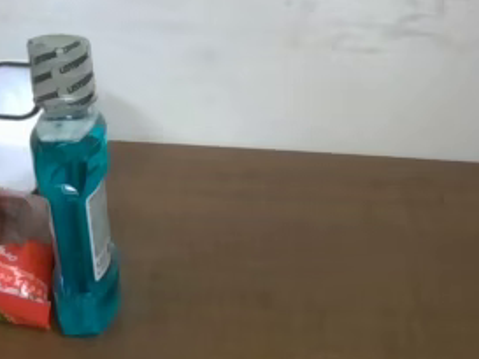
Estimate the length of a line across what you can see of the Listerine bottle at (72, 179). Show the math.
Real span: about 17.7 cm
Endpoints: (59, 36), (87, 334)
Span in the image = sqrt((87 - 59)^2 + (334 - 36)^2) = 299 px
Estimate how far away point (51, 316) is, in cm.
36.7
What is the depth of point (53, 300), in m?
0.366
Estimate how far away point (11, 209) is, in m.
0.378
